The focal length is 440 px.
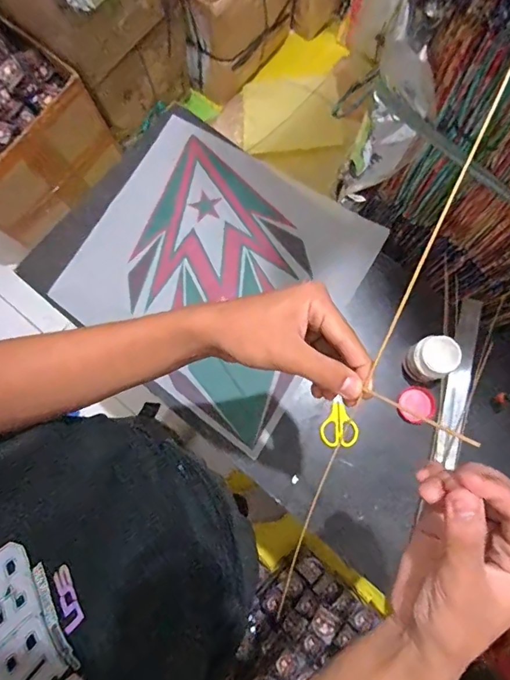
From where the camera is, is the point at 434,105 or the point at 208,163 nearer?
the point at 434,105

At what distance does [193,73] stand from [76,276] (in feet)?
3.889

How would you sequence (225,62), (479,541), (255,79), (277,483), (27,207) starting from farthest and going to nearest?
1. (255,79)
2. (225,62)
3. (27,207)
4. (277,483)
5. (479,541)

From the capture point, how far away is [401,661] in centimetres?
30.0

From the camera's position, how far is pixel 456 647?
267mm

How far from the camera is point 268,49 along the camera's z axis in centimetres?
158.1

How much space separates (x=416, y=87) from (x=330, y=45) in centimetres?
138.0

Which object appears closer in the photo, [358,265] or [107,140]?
[358,265]

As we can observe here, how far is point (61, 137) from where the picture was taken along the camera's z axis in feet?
3.857

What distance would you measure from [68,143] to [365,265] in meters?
0.939

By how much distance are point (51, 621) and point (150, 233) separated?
59.3cm

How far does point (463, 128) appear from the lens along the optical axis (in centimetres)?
55.7

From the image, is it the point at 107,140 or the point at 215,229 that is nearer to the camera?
the point at 215,229

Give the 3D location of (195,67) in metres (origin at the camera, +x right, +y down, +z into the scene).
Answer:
(-0.204, -0.933, 1.515)

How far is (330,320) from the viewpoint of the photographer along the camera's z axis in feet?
1.110

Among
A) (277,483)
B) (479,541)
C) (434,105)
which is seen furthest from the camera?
(277,483)

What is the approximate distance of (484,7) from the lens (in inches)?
16.27

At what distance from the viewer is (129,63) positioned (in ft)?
4.144

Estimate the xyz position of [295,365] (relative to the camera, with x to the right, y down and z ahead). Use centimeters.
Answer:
(3.1, 2.0, 33.7)

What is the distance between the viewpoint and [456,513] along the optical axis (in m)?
0.264

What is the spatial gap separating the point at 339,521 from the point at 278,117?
4.470 feet

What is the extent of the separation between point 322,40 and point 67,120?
1038mm

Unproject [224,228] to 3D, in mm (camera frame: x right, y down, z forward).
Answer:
(-50, -184, 730)
